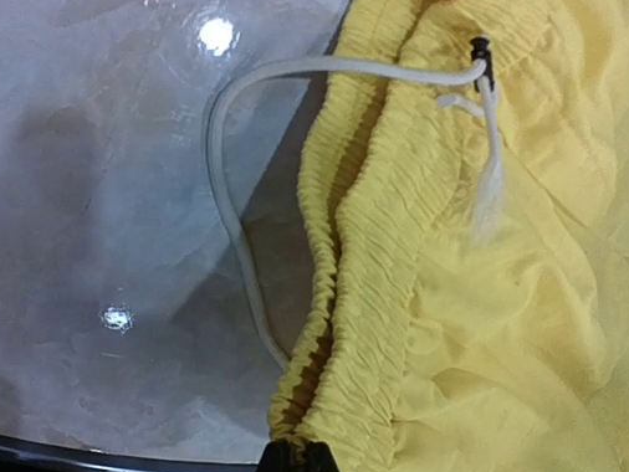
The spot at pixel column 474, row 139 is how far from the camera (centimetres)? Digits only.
18.7
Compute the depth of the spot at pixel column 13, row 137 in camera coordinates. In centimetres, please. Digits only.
12.3
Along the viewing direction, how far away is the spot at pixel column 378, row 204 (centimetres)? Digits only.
15.6
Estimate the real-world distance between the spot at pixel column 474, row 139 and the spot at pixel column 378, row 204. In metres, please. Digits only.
0.069
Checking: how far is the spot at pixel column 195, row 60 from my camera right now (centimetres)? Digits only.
14.2
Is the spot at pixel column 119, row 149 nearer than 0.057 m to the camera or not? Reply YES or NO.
NO
